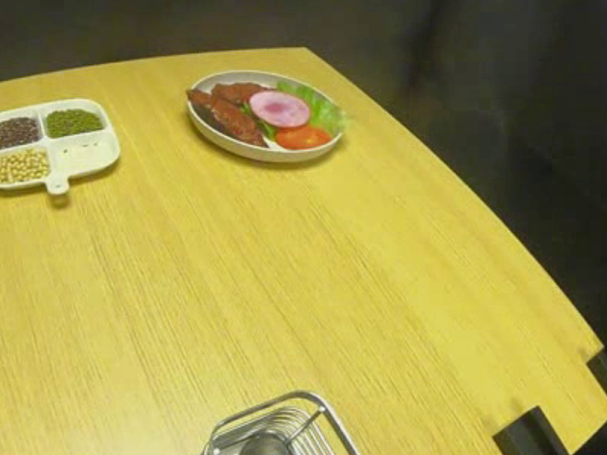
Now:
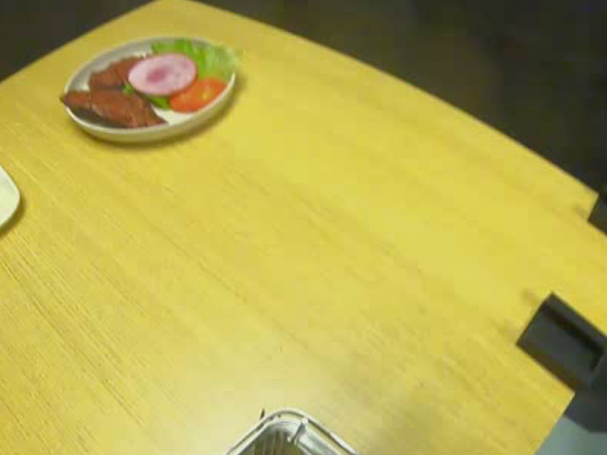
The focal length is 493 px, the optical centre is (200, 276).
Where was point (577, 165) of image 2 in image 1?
[593, 315]
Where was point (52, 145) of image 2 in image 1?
[160, 127]
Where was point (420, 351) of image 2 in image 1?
[410, 404]
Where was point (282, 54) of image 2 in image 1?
[383, 133]
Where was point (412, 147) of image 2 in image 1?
[463, 245]
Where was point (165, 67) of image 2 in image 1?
[284, 104]
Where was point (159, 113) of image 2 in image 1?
[265, 139]
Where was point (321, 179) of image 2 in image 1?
[379, 242]
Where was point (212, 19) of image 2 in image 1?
[335, 81]
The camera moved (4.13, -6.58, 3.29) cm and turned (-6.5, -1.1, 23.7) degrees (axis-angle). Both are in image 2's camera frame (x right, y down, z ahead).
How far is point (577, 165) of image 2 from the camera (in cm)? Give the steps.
Match in image 1: (593, 315)
Lens distortion: too large to triangulate
Estimated depth ~ 42.0 cm
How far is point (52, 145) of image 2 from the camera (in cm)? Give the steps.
Match in image 1: (160, 127)
Lens distortion: too large to triangulate
Estimated depth ~ 53.5 cm
